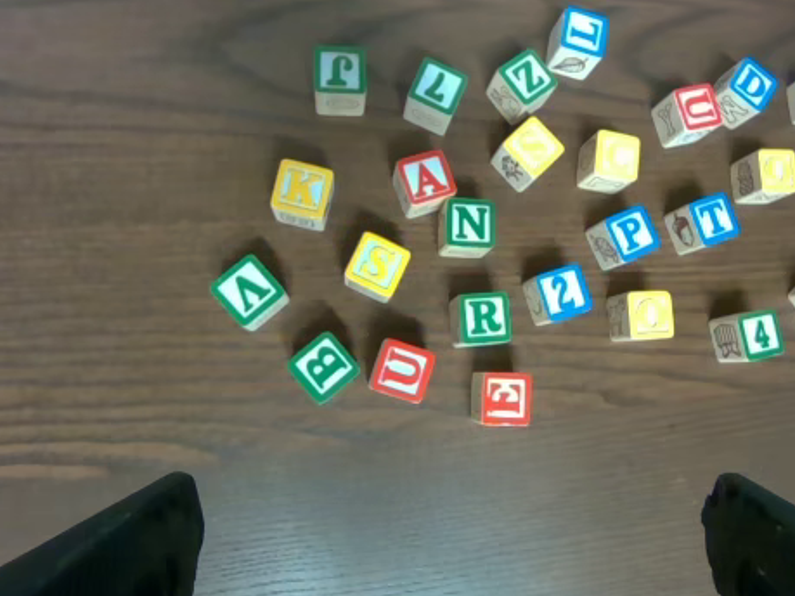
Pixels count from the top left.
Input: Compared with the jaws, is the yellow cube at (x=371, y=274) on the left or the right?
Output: left
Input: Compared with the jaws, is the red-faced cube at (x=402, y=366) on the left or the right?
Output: left
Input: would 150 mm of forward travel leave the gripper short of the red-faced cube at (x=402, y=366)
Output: yep
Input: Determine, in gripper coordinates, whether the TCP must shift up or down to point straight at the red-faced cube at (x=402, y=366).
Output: down
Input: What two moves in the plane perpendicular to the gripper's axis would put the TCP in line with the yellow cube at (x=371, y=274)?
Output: 4.3 cm to the left, 5.3 cm down
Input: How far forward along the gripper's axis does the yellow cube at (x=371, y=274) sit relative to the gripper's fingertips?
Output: 22.7 cm
